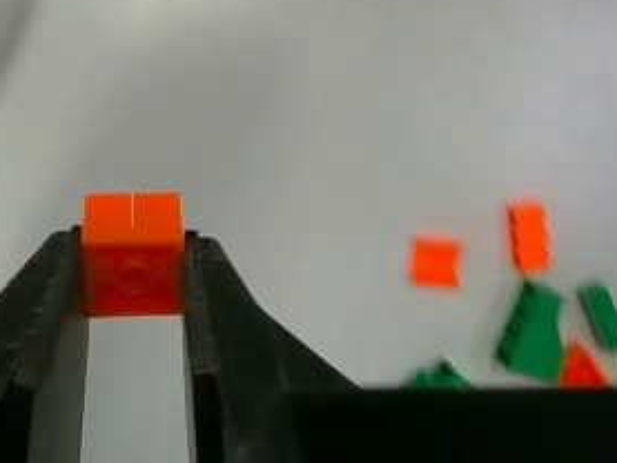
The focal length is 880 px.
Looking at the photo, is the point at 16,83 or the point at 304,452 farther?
the point at 16,83

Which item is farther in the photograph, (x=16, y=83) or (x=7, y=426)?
(x=16, y=83)

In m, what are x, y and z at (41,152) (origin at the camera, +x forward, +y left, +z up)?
(0.292, 0.092, 0.027)

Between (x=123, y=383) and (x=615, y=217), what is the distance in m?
0.186

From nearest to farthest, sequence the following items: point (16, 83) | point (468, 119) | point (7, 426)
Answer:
point (7, 426) < point (16, 83) < point (468, 119)

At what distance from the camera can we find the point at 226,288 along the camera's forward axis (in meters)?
0.116

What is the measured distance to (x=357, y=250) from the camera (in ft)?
1.042

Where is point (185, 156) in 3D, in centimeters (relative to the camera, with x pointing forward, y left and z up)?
(30.0, 4.3, 2.6)

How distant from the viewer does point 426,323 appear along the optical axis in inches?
12.90

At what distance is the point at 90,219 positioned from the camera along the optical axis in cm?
14.5

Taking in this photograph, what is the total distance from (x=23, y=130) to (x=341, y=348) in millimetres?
137

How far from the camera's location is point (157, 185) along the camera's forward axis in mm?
301

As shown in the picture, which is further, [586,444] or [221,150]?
[221,150]

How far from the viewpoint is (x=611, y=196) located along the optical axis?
12.92 inches

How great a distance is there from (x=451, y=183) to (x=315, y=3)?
8.0cm

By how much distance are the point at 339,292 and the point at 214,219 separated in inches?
2.05

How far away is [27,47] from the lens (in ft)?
0.929

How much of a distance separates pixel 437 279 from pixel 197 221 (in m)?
0.088

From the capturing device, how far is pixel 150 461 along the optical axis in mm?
323

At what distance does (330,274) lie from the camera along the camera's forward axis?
31.8cm

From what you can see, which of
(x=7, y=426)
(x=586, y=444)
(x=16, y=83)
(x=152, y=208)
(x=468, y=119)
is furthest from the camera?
(x=468, y=119)

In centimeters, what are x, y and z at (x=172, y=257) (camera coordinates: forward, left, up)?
(14.3, 2.2, -0.4)

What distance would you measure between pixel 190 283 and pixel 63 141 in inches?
7.45
